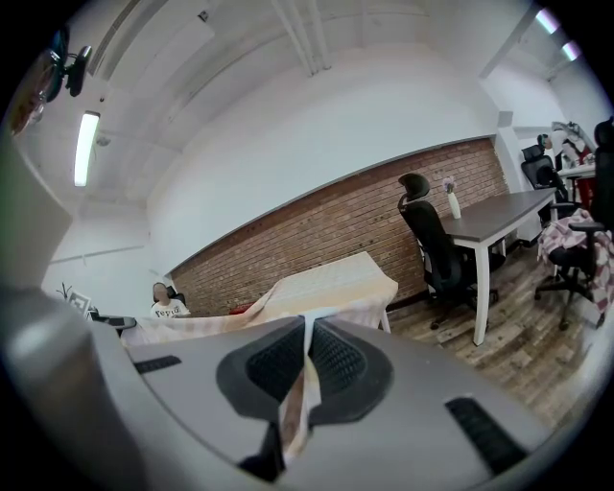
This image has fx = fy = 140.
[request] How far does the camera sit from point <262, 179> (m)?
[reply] About 0.917 metres from the camera.
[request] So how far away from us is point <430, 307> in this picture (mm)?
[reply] That's 1060 millimetres.
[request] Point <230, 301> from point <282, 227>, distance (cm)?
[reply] I'd say 132.6 centimetres.
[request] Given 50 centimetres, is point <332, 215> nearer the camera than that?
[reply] No
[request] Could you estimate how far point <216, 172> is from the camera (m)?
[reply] About 1.012 metres from the camera.
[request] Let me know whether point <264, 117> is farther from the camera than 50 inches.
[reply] No
